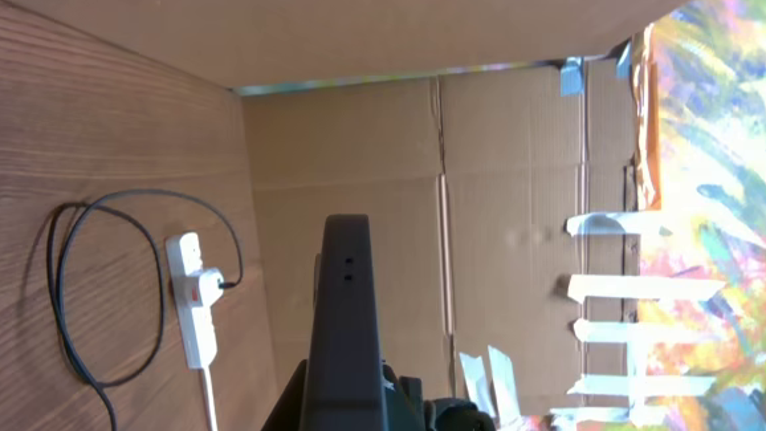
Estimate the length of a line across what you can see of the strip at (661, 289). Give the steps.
Actual size ~ 32.9 cm
Endpoints: (569, 289), (720, 289)
Size in the image = 720 - 569 = 151 px
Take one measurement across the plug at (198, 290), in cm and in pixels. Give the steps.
Actual size ~ 20.7 cm
Endpoints: (188, 232), (212, 360)
Size in the image = sqrt((212 - 188)**2 + (360 - 232)**2) = 130 px
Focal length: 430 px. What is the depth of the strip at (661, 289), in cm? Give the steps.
Depth = focal length * actual size / size in the image = 430 * 32.9 / 151 = 93.7 cm
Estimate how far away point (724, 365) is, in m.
0.980
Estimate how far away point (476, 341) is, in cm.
102.1
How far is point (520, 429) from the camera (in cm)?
105.2
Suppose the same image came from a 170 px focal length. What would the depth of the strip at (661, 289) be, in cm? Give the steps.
Depth = focal length * actual size / size in the image = 170 * 32.9 / 151 = 37.0 cm
